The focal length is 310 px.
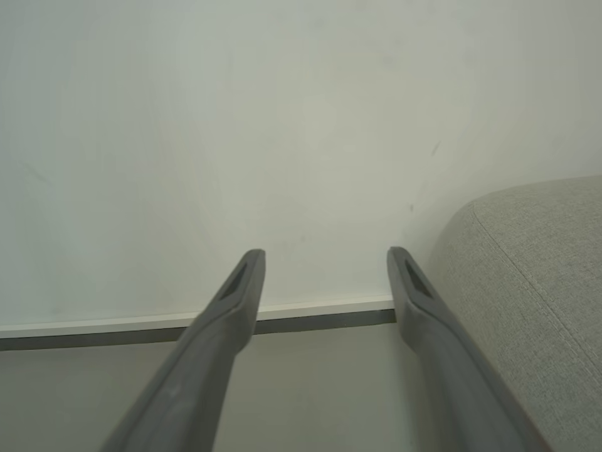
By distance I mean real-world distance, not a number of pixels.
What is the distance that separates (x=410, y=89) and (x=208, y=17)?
0.248m

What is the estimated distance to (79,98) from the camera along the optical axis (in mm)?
424

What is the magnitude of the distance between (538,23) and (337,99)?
9.85 inches

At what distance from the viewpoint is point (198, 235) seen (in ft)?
1.666

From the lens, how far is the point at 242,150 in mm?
437

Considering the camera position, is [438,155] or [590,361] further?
[438,155]

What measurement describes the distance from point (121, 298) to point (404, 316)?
0.620m

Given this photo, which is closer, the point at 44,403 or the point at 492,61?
the point at 492,61

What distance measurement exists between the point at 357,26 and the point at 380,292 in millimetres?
397

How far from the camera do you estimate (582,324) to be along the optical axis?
0.528ft

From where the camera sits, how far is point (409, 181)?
43.5 cm

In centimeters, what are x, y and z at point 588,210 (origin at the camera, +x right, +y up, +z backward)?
(24.4, 1.4, -23.0)

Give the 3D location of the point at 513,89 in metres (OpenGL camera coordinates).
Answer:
(0.270, 0.175, -0.367)

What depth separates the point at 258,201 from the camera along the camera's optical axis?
47.1 centimetres

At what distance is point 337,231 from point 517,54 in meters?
0.324

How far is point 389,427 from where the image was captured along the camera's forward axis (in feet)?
1.344

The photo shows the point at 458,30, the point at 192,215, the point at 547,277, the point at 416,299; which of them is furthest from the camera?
the point at 192,215

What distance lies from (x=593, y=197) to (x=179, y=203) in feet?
1.656

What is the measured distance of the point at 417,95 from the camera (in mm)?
383

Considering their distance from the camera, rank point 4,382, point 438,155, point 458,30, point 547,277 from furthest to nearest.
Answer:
point 4,382 → point 438,155 → point 458,30 → point 547,277

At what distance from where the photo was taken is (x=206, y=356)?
7.2 centimetres

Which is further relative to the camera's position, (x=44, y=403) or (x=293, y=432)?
(x=44, y=403)

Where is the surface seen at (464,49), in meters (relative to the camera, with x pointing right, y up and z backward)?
(0.195, 0.211, -0.354)
